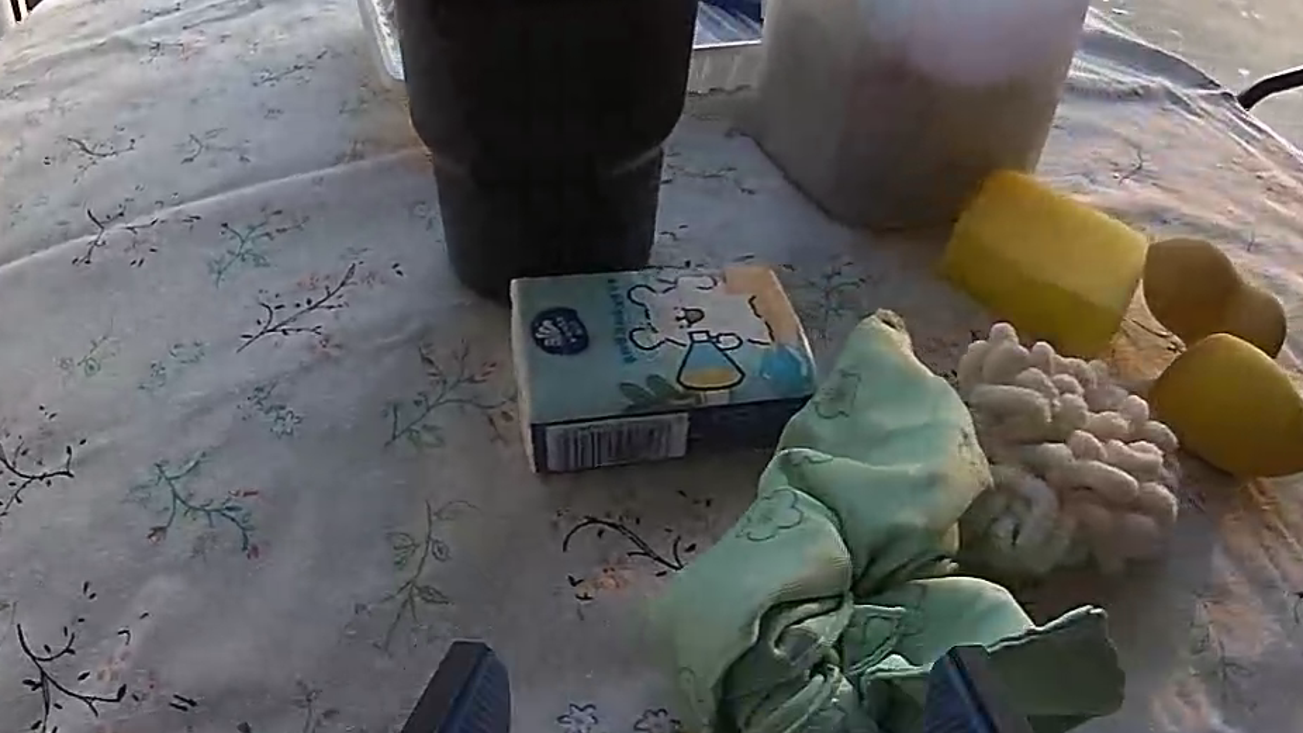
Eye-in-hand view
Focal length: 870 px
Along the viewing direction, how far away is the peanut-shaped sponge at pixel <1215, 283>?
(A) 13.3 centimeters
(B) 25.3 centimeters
B
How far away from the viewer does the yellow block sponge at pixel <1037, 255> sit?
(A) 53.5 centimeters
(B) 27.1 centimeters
B
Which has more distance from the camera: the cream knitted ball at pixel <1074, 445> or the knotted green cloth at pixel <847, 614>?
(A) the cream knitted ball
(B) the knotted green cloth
A
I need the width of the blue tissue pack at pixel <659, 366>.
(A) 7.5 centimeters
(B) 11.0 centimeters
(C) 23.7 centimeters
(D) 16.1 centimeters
A
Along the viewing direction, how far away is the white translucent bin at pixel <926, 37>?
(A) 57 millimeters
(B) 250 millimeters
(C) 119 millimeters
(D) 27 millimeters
B
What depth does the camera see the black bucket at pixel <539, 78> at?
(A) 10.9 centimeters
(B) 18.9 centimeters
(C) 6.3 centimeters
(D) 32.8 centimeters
B
